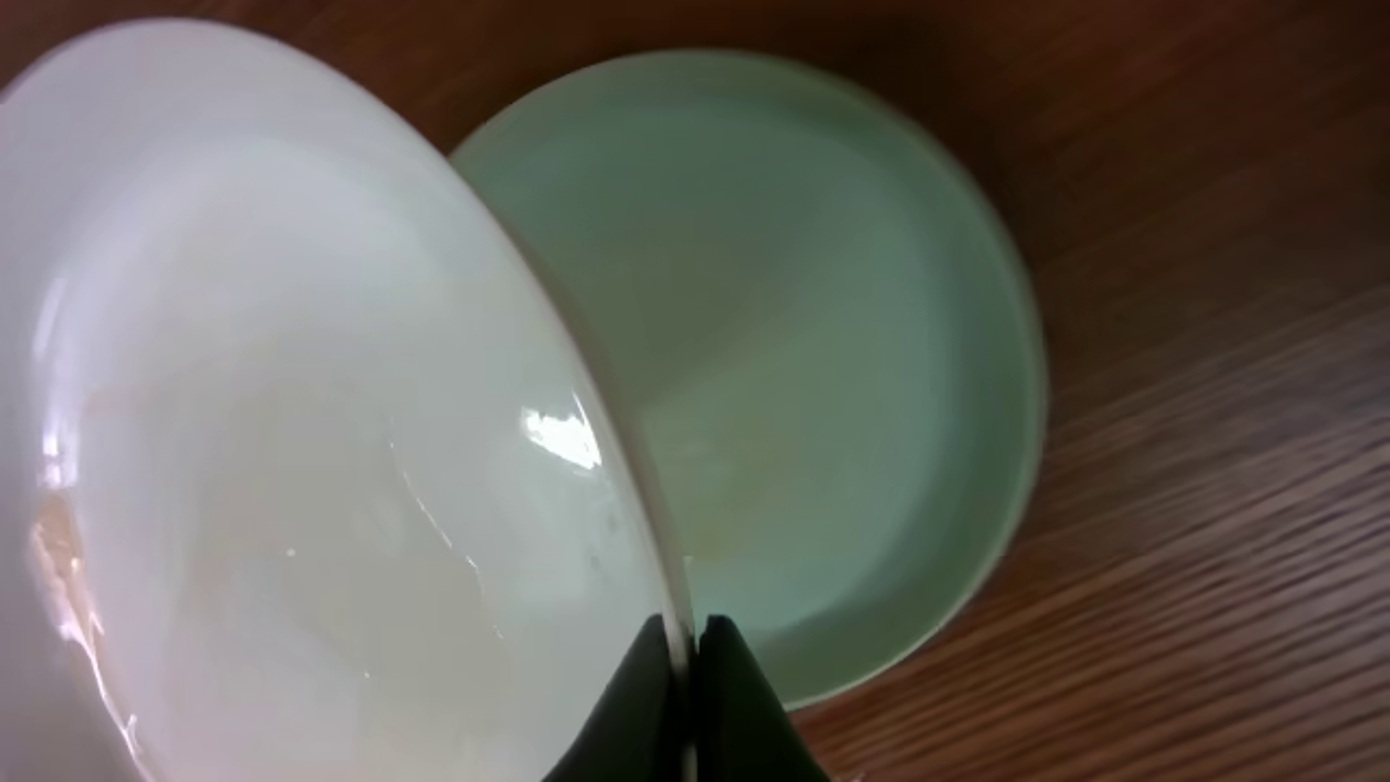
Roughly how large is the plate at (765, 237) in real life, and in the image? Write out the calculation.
True span ≈ 18.1 cm
Opposite edges: (652, 54), (953, 610)
Span in the image = √((953 - 652)² + (610 - 54)²) = 632 px
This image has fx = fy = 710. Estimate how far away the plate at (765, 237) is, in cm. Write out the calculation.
Depth = focal length × true span / span in the image = 710 × 18.1 / 632 = 20.3 cm
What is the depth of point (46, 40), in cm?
23.4
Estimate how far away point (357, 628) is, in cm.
12.8
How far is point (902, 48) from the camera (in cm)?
19.3
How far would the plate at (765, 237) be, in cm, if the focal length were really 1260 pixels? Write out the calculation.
Depth = focal length × true span / span in the image = 1260 × 18.1 / 632 = 36.1 cm
